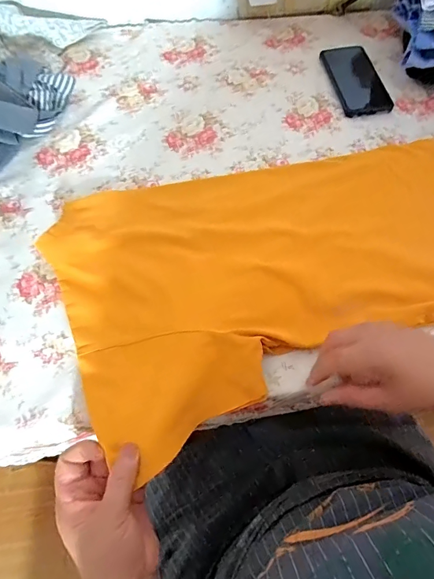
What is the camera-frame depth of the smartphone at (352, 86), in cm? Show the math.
Edge pixels: (340, 47), (371, 115)
Physical span parallel to the image plane ~ 12.1 cm
Span in the image = sqrt((371 - 340)**2 + (115 - 47)**2) = 75 px
Focal length ~ 370 px
Depth = focal length * physical span / span in the image = 370 * 12.1 / 75 = 59.7 cm
